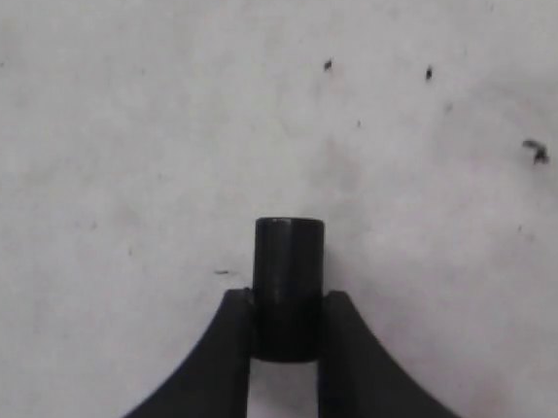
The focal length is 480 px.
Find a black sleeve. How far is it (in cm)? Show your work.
Location: (288, 261)
Opposite edges: (283, 362), (291, 217)
Size in the image = √((291 - 283)² + (362 - 217)²) = 145 px
True size ≈ 3.4 cm
Depth = focal length × true size / size in the image = 480 × 3.4 / 145 = 11.3 cm
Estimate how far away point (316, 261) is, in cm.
11.7
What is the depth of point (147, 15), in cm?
14.6
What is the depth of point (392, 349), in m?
0.137
